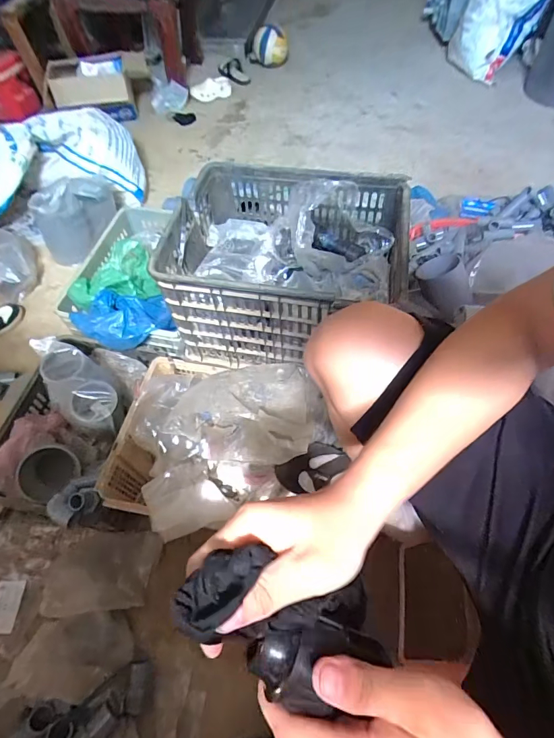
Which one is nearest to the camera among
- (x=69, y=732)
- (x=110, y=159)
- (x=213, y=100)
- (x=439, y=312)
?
(x=69, y=732)

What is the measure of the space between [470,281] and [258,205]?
53.8cm

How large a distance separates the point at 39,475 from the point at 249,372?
0.530m

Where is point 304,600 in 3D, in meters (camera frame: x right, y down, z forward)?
(0.015, 0.127, 0.215)

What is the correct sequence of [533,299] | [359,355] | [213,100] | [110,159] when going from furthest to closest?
[213,100] > [110,159] > [359,355] > [533,299]

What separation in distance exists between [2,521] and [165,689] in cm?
54.4

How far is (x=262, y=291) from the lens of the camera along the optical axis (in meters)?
0.652

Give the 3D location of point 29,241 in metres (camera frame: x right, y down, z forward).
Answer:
(-0.951, -0.490, 1.507)

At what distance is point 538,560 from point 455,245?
92.1 centimetres

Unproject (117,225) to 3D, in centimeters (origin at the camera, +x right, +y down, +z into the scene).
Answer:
(-48.4, -43.5, 119.2)

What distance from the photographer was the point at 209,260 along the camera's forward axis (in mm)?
853

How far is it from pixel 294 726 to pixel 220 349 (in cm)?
69.6

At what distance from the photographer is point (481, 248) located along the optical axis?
41.53 inches

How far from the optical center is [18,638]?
0.828 meters

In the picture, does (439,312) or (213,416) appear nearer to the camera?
(213,416)

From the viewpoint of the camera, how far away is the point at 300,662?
0.208 meters

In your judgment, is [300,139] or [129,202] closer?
[129,202]

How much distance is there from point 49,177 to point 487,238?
1.597m

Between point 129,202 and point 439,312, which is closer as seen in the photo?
point 439,312

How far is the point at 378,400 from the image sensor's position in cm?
38.8

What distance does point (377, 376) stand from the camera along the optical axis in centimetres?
39.0

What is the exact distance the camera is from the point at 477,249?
106.8cm

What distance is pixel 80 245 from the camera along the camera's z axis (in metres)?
1.459
